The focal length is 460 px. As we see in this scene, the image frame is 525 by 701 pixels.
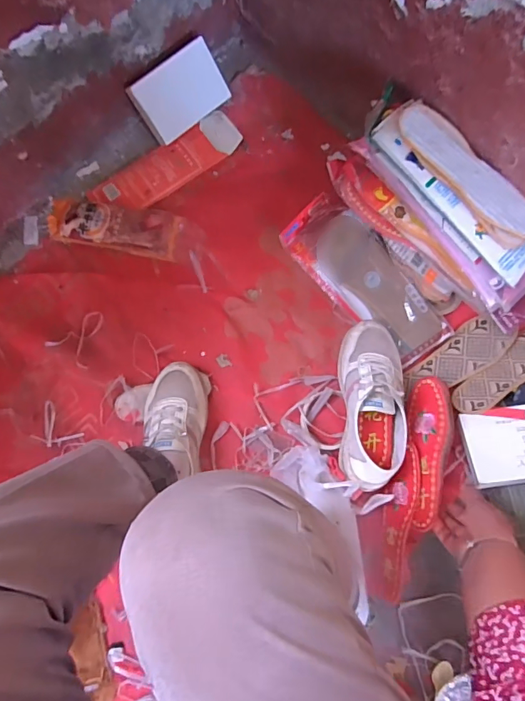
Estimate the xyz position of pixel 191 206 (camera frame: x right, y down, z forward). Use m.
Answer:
(-0.123, -0.250, 0.805)

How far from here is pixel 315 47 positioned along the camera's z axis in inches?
30.90

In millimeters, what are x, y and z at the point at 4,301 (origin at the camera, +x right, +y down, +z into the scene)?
(-433, -81, 775)

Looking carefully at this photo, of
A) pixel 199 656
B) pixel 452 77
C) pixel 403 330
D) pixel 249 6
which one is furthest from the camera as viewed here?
pixel 249 6

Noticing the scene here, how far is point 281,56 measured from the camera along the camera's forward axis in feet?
2.818

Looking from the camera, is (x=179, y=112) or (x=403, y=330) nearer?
(x=403, y=330)

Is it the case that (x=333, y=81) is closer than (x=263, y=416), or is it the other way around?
(x=263, y=416)

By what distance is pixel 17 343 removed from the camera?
748 millimetres

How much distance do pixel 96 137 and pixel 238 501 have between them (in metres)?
0.764

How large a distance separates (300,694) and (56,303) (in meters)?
0.689

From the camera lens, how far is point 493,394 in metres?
0.714

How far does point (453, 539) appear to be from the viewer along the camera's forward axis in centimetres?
67.0

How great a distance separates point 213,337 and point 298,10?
550mm

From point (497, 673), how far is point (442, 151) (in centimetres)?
60.0

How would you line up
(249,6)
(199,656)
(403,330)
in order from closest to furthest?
(199,656) → (403,330) → (249,6)

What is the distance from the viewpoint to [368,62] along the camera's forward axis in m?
0.712

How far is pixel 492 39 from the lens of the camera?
54.3cm

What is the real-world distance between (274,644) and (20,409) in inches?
24.58

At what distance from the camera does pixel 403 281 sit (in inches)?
29.56

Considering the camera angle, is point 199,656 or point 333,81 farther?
point 333,81

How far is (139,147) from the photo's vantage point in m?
0.857

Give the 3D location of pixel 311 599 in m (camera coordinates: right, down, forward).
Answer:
(0.029, 0.146, 0.271)

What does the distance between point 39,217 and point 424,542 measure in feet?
2.695
